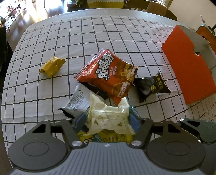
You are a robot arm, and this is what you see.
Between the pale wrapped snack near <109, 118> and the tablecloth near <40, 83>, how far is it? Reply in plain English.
The real-world distance between the tablecloth near <40, 83> and the pale wrapped snack near <109, 118> is approximately 171 millimeters.

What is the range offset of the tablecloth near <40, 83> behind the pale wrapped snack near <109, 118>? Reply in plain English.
The tablecloth near <40, 83> is farther from the camera than the pale wrapped snack near <109, 118> by 58 millimeters.

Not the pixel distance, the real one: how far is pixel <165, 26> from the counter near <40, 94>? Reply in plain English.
distance from pixel <165, 26> to the counter near <40, 94> is roughly 564 millimeters

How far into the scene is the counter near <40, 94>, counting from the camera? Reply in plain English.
The counter near <40, 94> is at a depth of 183 millimeters.

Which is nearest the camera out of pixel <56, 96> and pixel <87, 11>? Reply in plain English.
Between pixel <56, 96> and pixel <87, 11>, the one closer to the camera is pixel <56, 96>.

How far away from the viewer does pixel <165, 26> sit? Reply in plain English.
From the viewpoint of this photo, pixel <165, 26> is 363 millimeters away.

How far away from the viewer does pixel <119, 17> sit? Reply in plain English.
The distance between the lens and pixel <119, 17> is 325 millimeters.

